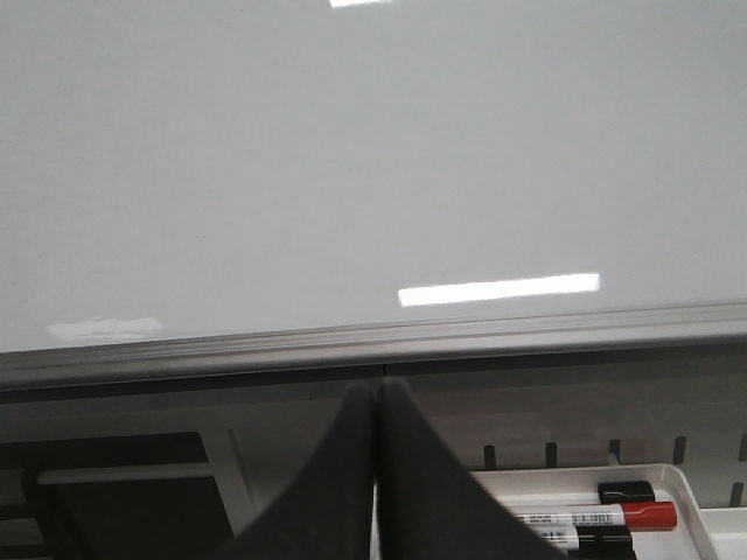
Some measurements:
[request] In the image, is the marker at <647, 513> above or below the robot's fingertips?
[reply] below
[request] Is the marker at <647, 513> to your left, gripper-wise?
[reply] no
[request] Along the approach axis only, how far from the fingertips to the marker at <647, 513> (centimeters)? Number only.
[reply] 17.6
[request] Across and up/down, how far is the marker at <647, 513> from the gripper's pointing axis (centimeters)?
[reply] right 16.6 / down 19.4
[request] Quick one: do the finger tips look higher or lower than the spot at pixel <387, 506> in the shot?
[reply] higher
